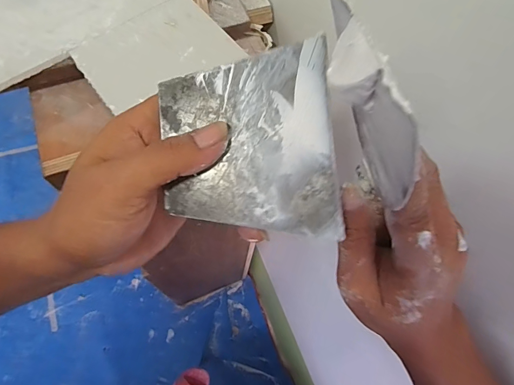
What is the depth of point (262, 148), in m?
0.202
